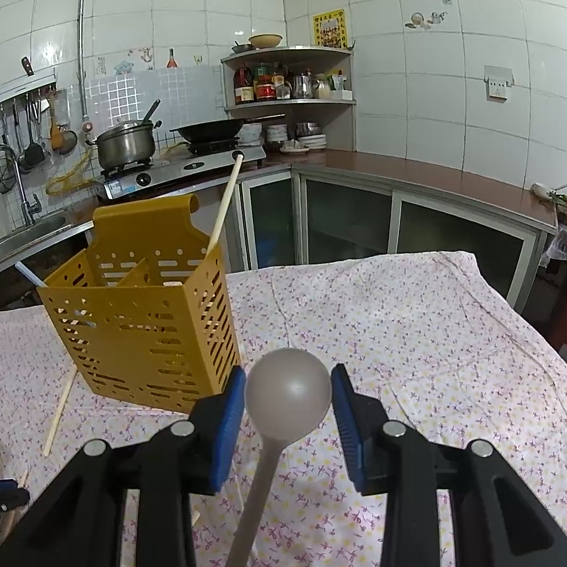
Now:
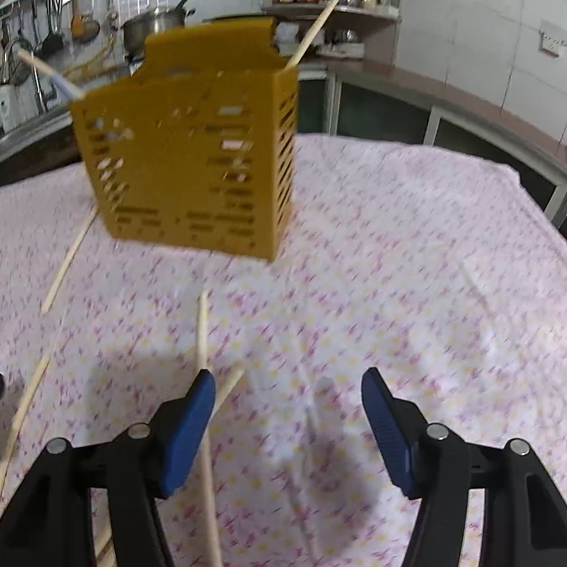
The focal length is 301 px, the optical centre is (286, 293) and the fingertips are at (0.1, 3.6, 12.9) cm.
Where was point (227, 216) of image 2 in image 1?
[177, 389]
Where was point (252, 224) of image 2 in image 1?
[198, 394]
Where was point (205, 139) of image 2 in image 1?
[146, 335]
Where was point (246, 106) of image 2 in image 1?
[170, 312]
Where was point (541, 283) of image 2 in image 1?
[489, 384]
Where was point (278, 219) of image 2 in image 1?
[220, 386]
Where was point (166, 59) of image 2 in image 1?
[114, 235]
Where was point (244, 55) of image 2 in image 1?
[174, 235]
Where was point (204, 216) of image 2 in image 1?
[160, 388]
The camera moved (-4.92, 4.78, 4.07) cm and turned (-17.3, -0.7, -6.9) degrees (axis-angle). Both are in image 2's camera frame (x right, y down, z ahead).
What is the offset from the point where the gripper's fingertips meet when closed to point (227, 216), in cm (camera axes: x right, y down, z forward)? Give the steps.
Same point in image 1: (177, 389)
Lens distortion: too large to triangulate
Depth by eye ≈ 19.4 cm
Right of the camera ≈ -4.0 cm
Down from the camera ≈ -5.2 cm
Offset = (right, down, depth) − fingertips = (-4.0, -5.2, 19.4) − (0.1, 3.6, 12.9) = (-4.1, -8.8, 6.5) cm
Would closing now pinch that exact spot? no
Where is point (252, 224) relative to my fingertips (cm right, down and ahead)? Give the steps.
Same point in image 1: (198, 394)
Lens distortion: too large to triangulate
Depth by eye ≈ 19.5 cm
Right of the camera ≈ -2.3 cm
Down from the camera ≈ -4.6 cm
Offset = (right, down, depth) − fingertips = (-2.3, -4.6, 19.5) − (0.1, 3.6, 12.9) = (-2.4, -8.2, 6.6) cm
Would closing now pinch that exact spot? no
